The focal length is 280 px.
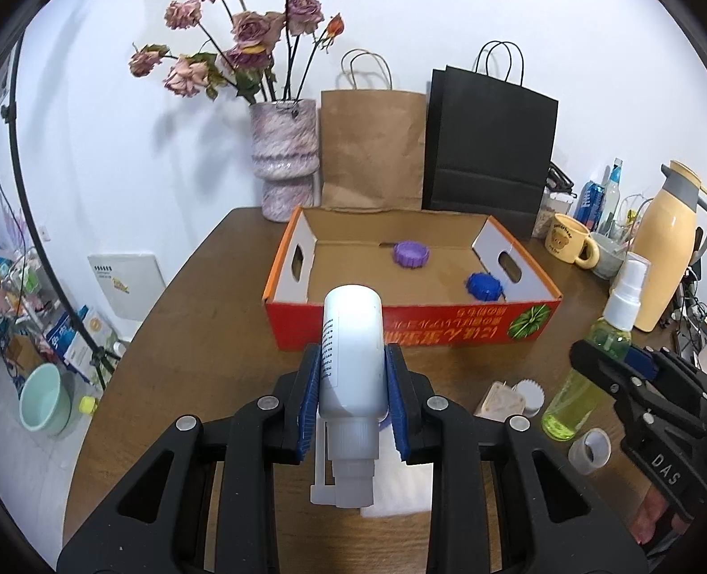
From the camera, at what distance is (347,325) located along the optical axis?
0.115 metres

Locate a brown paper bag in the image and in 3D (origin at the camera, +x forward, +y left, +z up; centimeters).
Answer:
[372,148], at (47.4, -3.6, 26.2)

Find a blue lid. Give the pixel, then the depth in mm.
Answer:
(485, 285), 356 mm

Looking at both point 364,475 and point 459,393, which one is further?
point 459,393

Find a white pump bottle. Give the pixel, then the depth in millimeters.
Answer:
(352,336), 112 millimeters

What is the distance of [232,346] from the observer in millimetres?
279

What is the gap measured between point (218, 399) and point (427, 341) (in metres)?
0.220

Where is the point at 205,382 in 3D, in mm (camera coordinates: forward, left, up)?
(239, 150, -99)

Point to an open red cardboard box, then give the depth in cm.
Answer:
(412, 322), 25.6 cm

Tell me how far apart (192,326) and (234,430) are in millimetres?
288

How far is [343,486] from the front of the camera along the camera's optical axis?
84 mm

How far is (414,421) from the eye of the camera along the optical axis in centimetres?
7.3

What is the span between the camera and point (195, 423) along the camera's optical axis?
0.209 ft

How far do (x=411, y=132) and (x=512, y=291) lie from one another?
33.8cm

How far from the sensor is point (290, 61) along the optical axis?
0.309 m

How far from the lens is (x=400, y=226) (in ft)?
1.434

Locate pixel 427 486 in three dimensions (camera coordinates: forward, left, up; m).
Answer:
(0.147, -0.051, -0.137)

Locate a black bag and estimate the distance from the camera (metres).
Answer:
(488, 148), 0.419 metres

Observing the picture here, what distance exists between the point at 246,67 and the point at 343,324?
40.9 centimetres

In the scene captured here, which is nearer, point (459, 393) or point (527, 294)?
point (459, 393)

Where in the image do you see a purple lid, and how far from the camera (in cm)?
(412, 254), 40.1 cm

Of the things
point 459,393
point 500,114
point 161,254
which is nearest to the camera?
point 459,393

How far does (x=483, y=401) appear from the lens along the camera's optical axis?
0.675 feet
